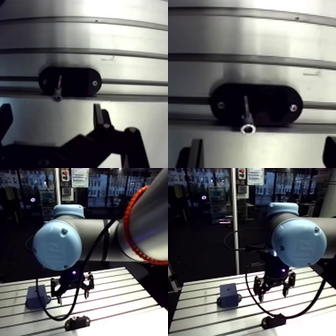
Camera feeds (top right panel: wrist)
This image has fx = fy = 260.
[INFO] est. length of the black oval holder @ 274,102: 11 centimeters
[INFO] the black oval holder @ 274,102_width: 5 centimeters
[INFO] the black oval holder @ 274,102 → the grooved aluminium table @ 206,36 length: 10 centimeters
